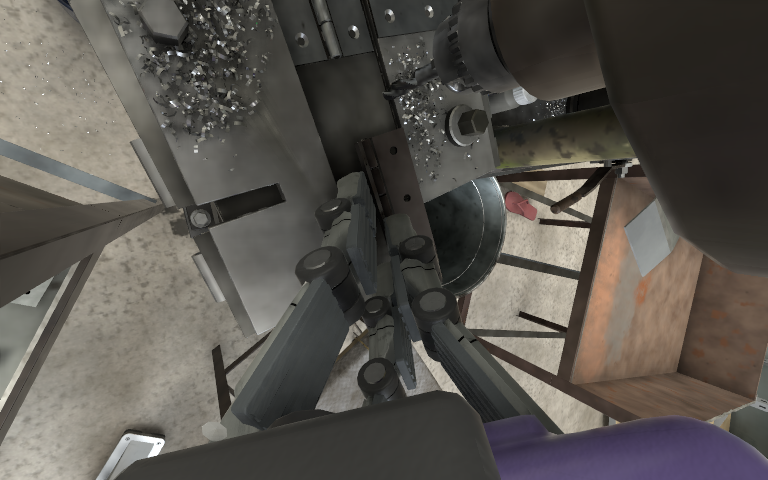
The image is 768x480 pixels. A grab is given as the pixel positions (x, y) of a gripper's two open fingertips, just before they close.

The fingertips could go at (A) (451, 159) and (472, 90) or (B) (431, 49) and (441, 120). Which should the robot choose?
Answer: A

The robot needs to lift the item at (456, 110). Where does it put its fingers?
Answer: [[454, 86], [466, 164]]

